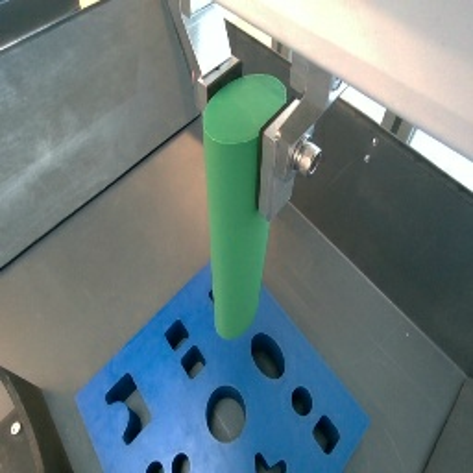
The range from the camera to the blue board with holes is 31.5 cm.
